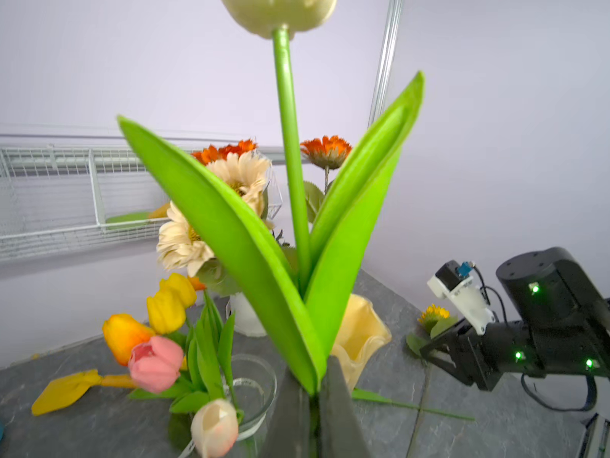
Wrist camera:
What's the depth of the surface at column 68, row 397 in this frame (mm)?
452

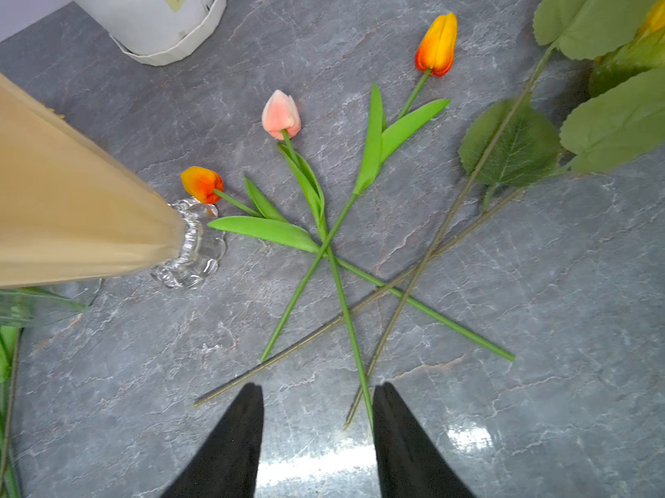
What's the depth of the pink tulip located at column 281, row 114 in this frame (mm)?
261

